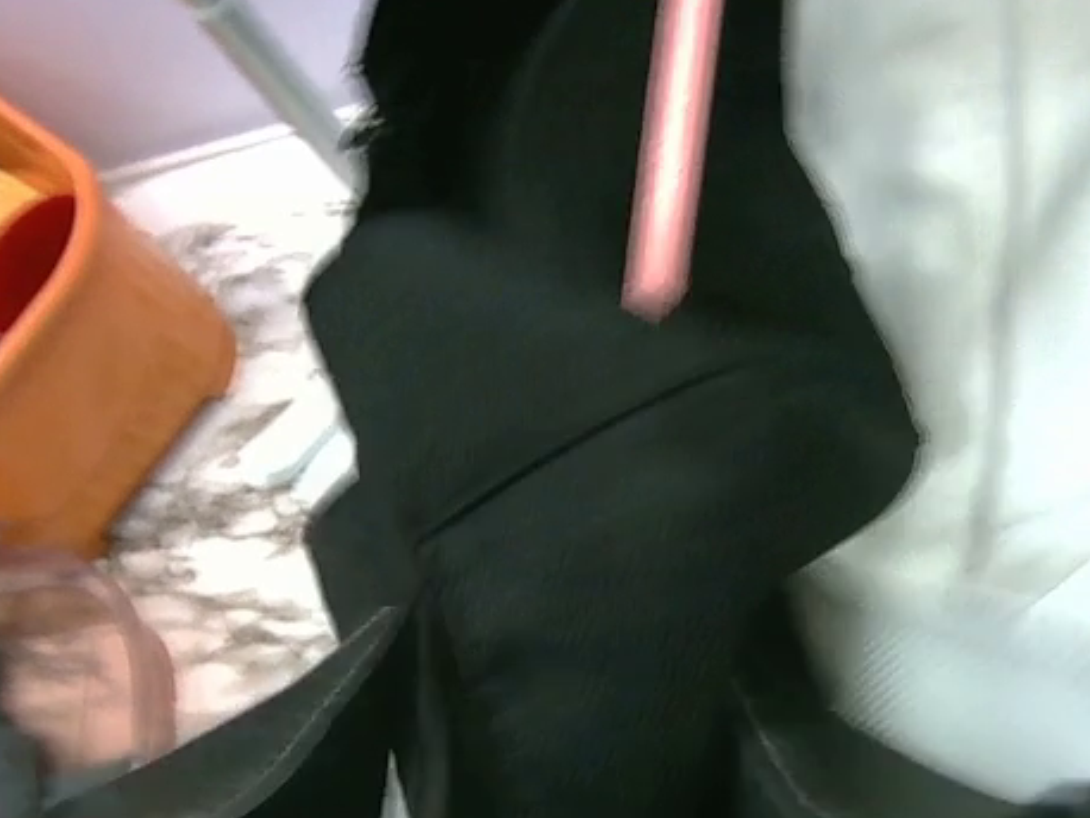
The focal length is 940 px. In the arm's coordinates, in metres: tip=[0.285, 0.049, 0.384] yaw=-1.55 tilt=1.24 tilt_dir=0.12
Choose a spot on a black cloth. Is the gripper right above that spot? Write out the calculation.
Black cloth: at (591, 488)
Where the gripper would land: (546, 630)
Gap right in the picture: about 0.017 m
Gap up in the picture: about 0.010 m
Picture right, in the arm's axes = (cos(yaw), sin(yaw)) = (cos(-1.55), sin(-1.55)) = (0.021, -1.000)
Picture up, in the arm's axes = (-sin(yaw), cos(yaw)) = (1.000, 0.021)
Move = gap right * picture right + gap up * picture up = 0.017 * (0.021, -1.000) + 0.010 * (1.000, 0.021) = (0.010, -0.017) m
New position = tip + move = (0.285, 0.049) + (0.010, -0.017) = (0.295, 0.032) m
Length of the move = sqrt(0.010^2 + (-0.017)^2) = 0.01972 m
Lined up (within 0.02 m)? 0.01972 < 0.02, so yes
